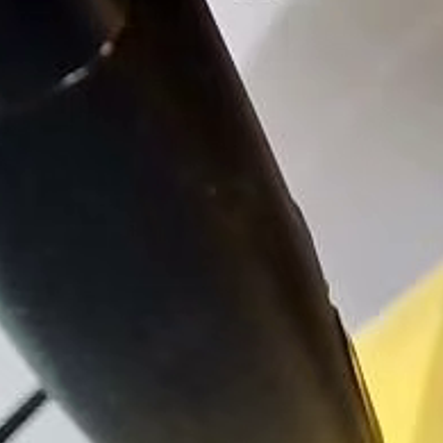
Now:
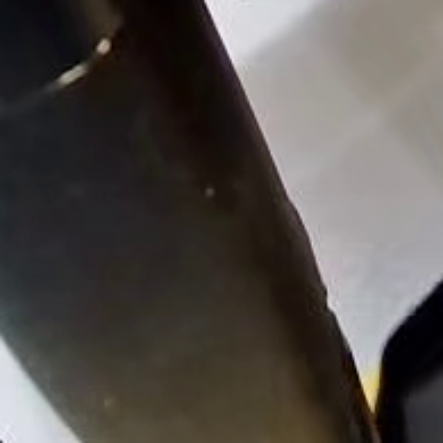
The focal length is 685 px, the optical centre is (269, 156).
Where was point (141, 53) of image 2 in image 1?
on the gripper
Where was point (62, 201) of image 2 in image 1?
on the gripper
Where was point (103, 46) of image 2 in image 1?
on the gripper
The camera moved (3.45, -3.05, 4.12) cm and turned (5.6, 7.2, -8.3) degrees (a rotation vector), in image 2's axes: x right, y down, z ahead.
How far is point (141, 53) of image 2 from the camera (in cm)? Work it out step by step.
Match in image 1: it moves with the camera, so can't triangulate
Estimated depth ≈ 5.5 cm
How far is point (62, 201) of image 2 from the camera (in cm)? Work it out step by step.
Match in image 1: it moves with the camera, so can't triangulate
Estimated depth ≈ 5.7 cm
